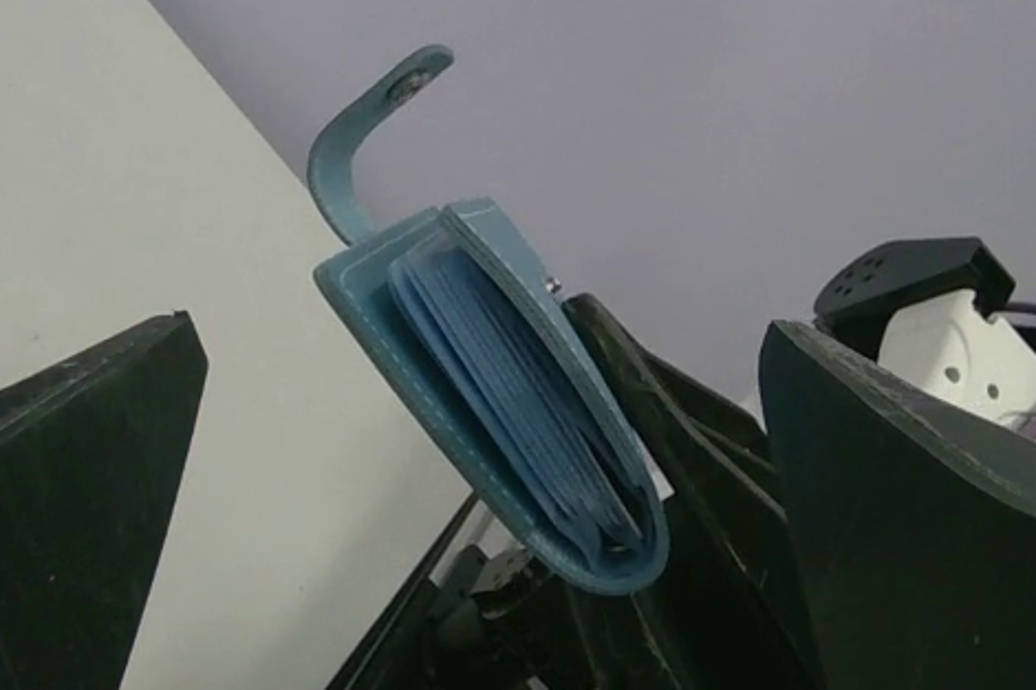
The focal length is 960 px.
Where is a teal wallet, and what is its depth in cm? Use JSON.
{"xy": [439, 287], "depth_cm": 16.6}
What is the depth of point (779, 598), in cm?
21.1
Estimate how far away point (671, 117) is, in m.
0.802
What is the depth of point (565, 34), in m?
0.807
